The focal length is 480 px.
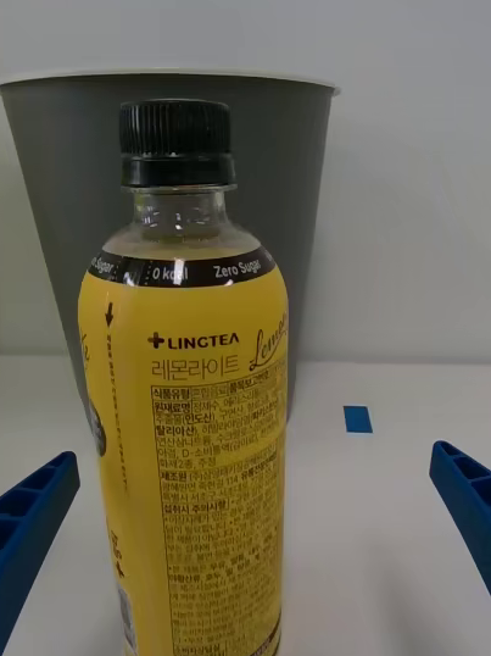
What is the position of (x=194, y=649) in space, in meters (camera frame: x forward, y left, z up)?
(0.158, 0.017, -0.106)

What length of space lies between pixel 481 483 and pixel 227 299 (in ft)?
0.27

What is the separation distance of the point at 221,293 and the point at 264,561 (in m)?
0.10

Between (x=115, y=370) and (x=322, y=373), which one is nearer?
(x=115, y=370)

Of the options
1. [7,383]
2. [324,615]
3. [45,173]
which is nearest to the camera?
[324,615]

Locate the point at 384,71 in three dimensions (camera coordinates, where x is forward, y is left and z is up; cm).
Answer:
(36.1, -10.7, 19.8)

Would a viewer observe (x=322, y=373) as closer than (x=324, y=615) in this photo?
No

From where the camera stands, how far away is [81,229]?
0.26 metres

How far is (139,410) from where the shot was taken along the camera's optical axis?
0.13m

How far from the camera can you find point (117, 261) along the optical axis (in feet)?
0.41

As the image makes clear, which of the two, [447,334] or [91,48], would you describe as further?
[447,334]

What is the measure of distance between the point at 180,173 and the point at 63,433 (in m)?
0.29

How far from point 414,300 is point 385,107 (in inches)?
6.62

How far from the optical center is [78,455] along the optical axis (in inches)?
12.85

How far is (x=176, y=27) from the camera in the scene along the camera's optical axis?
1.183 ft

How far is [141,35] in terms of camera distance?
36.5cm

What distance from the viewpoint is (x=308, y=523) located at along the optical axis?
0.873ft

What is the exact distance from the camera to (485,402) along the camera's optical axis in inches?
15.17

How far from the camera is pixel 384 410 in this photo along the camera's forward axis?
377 millimetres

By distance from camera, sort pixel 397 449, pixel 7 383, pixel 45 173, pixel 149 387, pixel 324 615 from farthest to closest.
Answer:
pixel 7 383, pixel 397 449, pixel 45 173, pixel 324 615, pixel 149 387

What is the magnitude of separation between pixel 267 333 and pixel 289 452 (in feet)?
0.71

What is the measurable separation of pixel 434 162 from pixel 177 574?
14.33 inches

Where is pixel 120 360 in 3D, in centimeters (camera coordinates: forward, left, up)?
(12.4, 3.2, -0.8)
